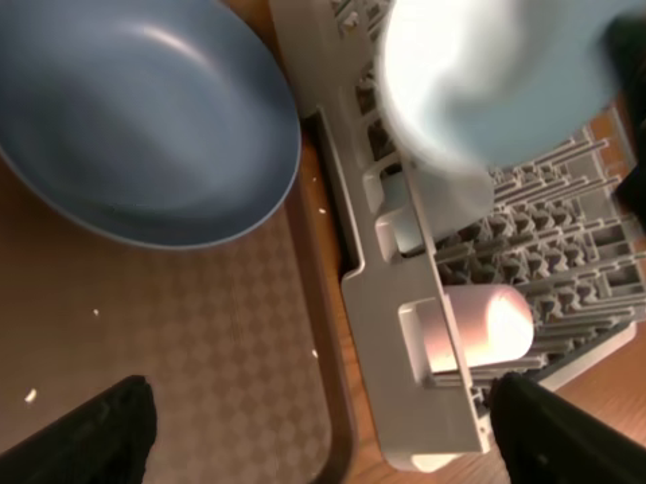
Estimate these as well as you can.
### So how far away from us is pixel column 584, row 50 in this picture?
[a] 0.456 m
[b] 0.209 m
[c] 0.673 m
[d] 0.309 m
[b] 0.209 m

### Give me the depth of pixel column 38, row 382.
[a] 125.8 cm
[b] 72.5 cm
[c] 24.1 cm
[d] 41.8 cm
[c] 24.1 cm

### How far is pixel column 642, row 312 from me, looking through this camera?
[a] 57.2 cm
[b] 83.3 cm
[a] 57.2 cm

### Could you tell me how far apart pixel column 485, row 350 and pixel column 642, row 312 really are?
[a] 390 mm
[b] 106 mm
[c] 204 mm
[a] 390 mm

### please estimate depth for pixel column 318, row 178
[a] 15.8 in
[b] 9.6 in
[a] 15.8 in

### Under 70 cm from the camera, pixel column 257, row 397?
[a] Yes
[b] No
[a] Yes

